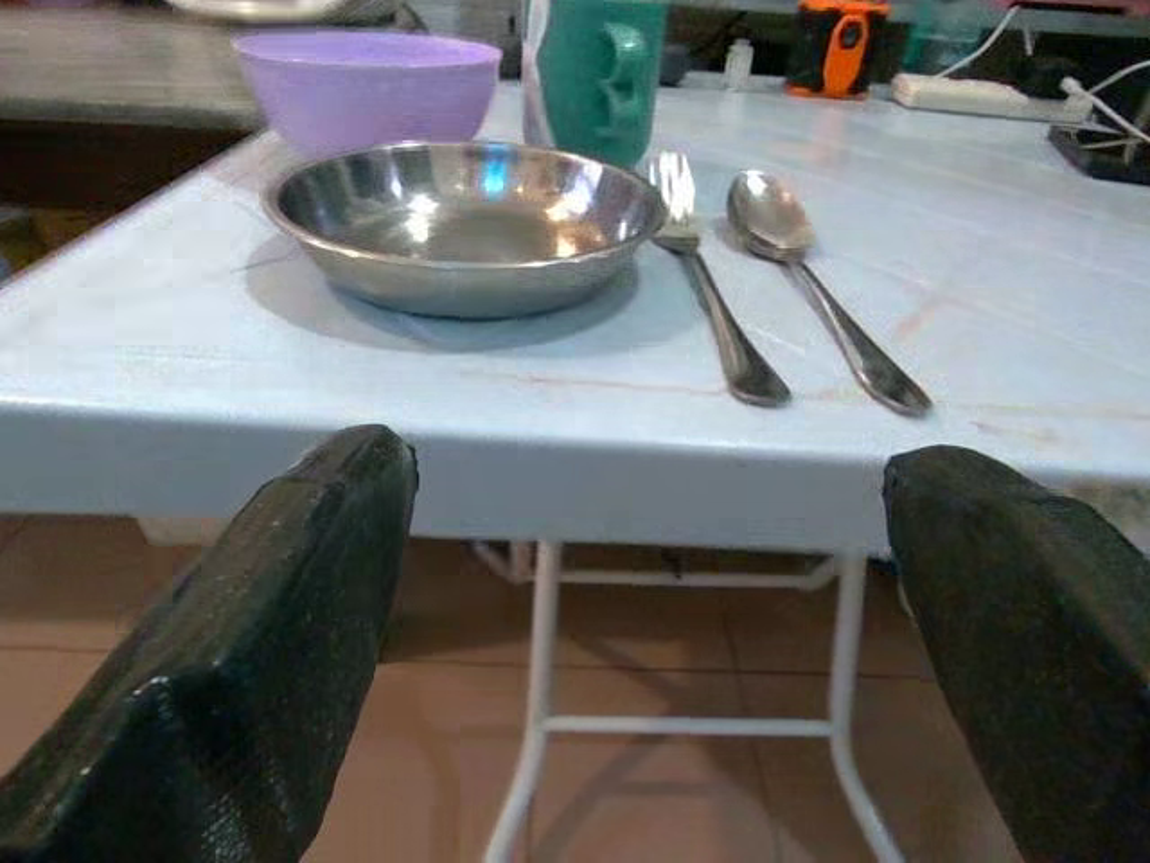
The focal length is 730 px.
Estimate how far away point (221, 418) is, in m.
0.198
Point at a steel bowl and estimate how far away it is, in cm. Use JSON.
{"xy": [428, 229], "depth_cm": 31.8}
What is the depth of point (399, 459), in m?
0.096
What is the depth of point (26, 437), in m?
0.197
